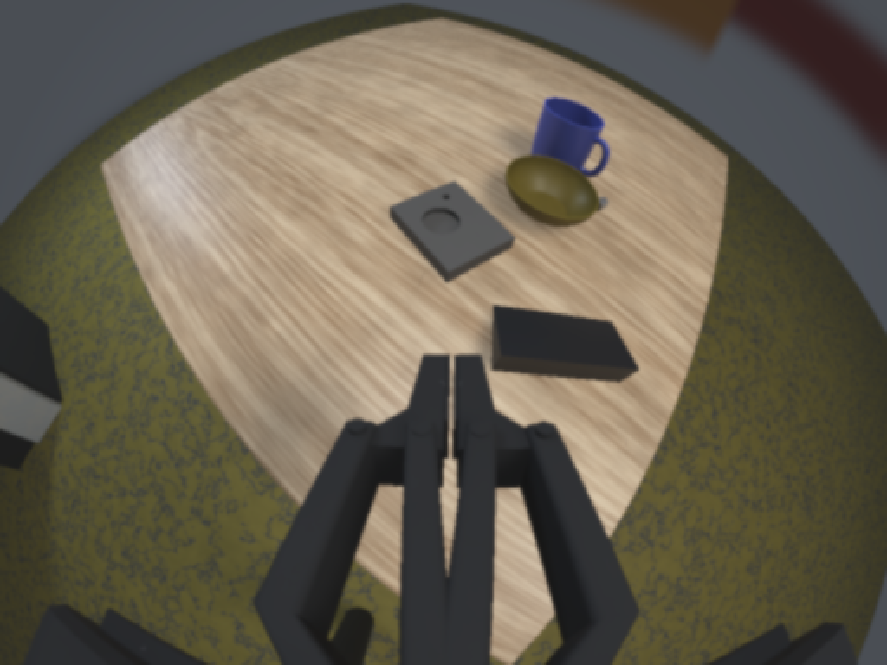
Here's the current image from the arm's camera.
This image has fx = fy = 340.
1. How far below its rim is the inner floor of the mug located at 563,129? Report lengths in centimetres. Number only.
9
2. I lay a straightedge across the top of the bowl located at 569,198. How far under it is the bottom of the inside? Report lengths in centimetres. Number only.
4
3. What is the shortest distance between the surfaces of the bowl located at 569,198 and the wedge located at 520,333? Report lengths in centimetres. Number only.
10
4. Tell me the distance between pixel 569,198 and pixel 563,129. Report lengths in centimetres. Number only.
9
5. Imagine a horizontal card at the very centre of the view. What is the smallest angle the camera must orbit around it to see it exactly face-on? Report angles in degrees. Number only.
27
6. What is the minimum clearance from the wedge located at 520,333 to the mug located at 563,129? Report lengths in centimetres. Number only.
21
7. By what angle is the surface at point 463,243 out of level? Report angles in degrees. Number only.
0
